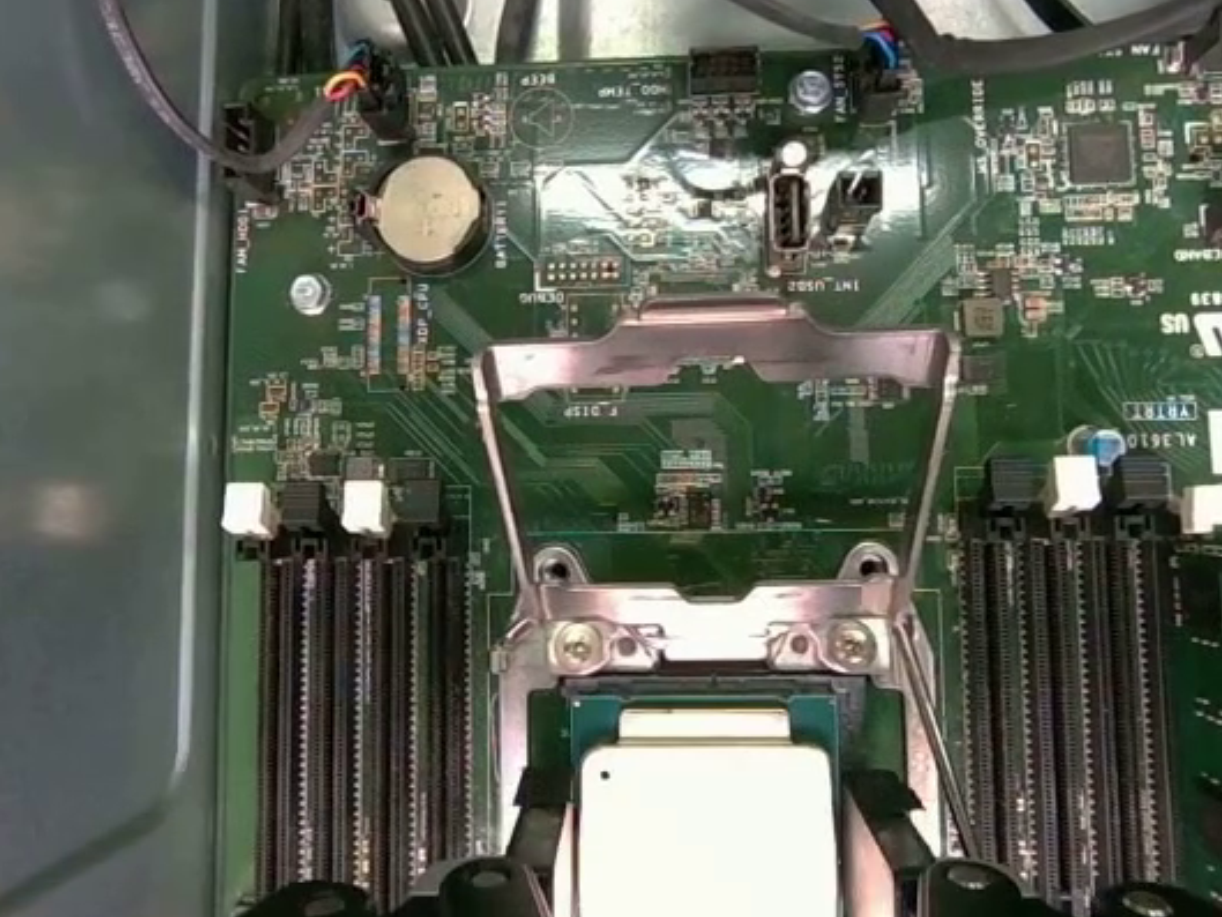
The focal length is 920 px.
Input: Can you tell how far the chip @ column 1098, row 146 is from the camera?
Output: Its depth is about 16.5 cm.
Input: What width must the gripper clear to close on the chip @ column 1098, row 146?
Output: Maybe 1.2 cm.
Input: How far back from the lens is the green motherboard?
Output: Approximately 16.3 cm.
